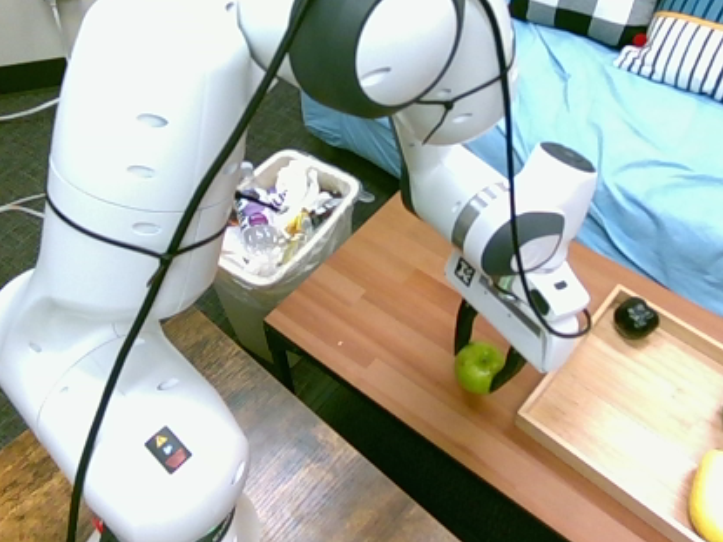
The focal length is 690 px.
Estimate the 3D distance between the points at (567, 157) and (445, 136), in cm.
24.0
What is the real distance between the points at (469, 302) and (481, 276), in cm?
5.3
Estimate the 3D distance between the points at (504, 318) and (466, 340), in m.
0.103
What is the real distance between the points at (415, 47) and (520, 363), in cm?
61.8
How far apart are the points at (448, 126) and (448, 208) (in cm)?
21.1
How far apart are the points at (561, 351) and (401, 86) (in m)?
0.538
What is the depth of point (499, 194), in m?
0.723
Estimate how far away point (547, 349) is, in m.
0.814
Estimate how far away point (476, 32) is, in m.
0.484
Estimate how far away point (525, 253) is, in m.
0.722
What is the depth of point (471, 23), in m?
0.477
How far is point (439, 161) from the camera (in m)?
0.760
